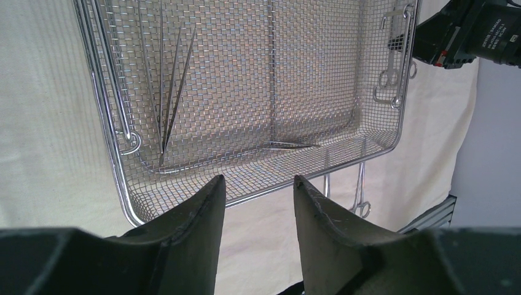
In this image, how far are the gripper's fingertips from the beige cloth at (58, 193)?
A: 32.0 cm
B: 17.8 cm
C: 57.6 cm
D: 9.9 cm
B
